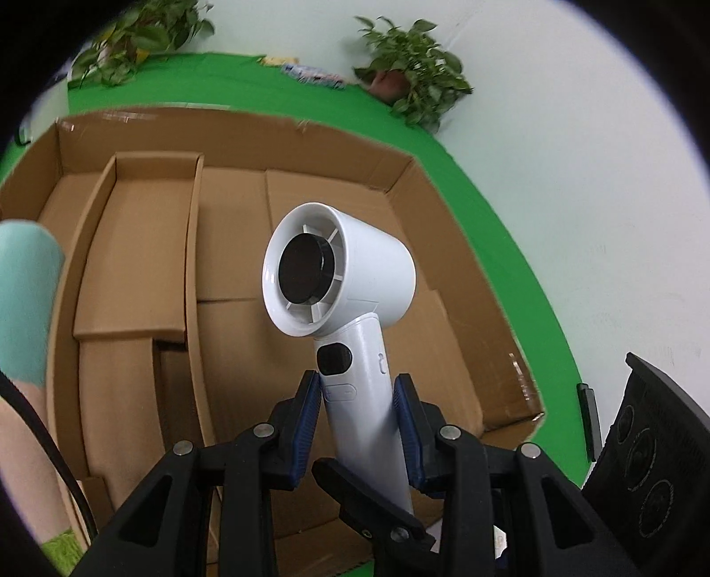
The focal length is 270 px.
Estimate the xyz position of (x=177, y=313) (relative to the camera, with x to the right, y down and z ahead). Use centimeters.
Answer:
(-8.7, 0.3, 11.0)

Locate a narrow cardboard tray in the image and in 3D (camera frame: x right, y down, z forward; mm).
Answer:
(142, 249), at (-119, -32, 113)

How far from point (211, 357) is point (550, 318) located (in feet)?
1.953

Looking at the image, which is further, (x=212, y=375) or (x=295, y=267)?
(x=212, y=375)

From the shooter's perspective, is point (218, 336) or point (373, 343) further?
point (218, 336)

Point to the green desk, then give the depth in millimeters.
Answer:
[497,254], 468 millimeters

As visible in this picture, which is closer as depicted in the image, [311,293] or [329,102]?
[311,293]

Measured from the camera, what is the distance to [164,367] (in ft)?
0.396

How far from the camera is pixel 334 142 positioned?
0.824ft

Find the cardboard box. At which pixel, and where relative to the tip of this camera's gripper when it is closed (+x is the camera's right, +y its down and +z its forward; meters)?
[448, 249], offset (0.093, -0.094, 0.133)

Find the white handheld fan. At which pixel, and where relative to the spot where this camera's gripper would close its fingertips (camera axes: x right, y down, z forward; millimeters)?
(342, 275), offset (-6, -47, -22)

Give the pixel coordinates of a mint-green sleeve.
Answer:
[27, 302]

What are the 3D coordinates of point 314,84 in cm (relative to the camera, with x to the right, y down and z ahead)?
(-12.0, -60.6, 55.2)

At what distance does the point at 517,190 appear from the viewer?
1.869ft

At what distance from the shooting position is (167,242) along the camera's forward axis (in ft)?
0.403

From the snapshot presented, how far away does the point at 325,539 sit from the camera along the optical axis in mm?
114

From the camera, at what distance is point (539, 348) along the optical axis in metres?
0.381

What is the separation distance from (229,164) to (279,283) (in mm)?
199

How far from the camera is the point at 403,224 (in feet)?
1.031

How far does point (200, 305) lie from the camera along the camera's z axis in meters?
0.167

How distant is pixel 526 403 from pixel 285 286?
0.210 metres

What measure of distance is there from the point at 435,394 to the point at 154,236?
0.777 feet
